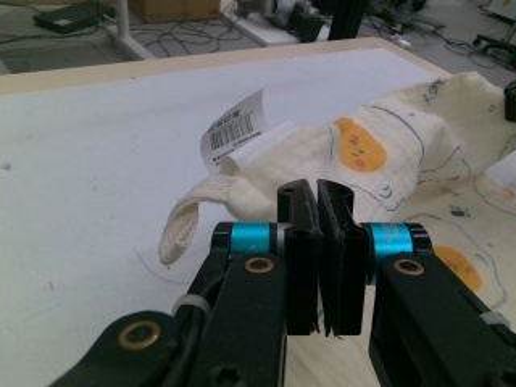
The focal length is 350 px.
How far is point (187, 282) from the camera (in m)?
0.190
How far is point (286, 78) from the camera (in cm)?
40.2
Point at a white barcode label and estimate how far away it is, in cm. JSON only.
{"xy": [234, 128], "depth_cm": 18.2}
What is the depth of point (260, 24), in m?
2.337
